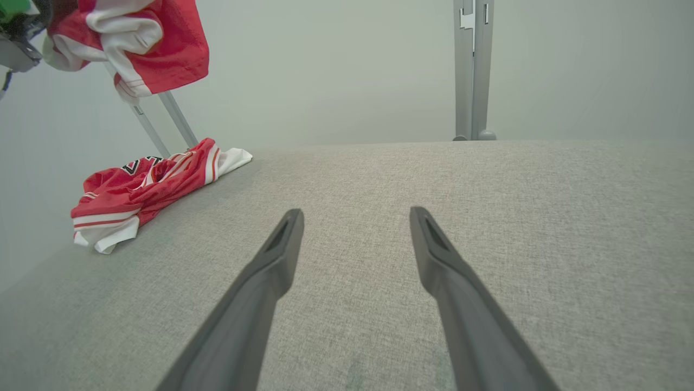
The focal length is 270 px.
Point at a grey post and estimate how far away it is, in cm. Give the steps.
Position in the image: (467, 69)
Opposite edges: (455, 70), (490, 70)
Size in pixels = 490 − 455 = 35 px
Real size ≈ 7.3 cm
Distance from the camera = focal length × real size ÷ size in pixels = 270 × 7.3 ÷ 35 = 56.3 cm
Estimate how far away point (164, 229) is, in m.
0.338
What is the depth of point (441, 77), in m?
0.607
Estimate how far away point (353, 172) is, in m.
0.344
